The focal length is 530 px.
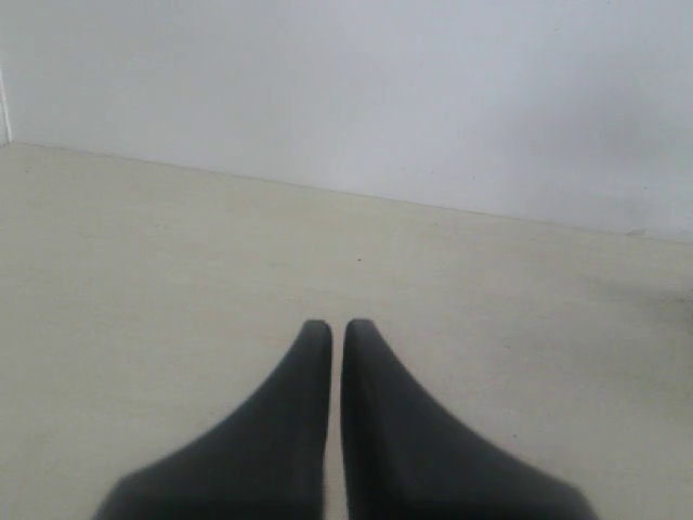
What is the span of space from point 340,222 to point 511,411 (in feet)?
1.000

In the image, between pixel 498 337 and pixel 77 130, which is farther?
pixel 77 130

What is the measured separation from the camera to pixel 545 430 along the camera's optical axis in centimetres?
38.0

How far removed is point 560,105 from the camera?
62.9cm

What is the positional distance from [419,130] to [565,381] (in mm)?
346

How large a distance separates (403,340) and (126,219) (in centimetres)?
32.4

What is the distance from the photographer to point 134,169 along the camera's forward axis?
0.685 metres

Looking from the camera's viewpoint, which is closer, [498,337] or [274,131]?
[498,337]

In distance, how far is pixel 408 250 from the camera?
59.0 centimetres

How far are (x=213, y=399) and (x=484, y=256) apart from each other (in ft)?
1.165

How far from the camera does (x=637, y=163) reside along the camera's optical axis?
66.0 cm

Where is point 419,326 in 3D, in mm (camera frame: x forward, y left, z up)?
(469, -66, -80)

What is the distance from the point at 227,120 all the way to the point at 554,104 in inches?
15.52

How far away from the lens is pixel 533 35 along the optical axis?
0.590 meters

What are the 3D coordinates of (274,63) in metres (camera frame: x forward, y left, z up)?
(0.626, 0.082, 0.202)

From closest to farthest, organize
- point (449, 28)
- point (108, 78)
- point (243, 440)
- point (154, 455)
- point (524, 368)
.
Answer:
point (243, 440) → point (154, 455) → point (524, 368) → point (449, 28) → point (108, 78)

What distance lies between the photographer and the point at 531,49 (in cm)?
59.8

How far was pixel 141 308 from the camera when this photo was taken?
0.441 meters

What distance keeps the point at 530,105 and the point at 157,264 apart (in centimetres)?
45.2

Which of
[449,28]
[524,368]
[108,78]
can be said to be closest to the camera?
[524,368]

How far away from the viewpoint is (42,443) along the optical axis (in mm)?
318

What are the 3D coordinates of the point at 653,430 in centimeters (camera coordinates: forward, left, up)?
(39.5, -22.7, -14.3)

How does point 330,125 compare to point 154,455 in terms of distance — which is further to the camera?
point 330,125
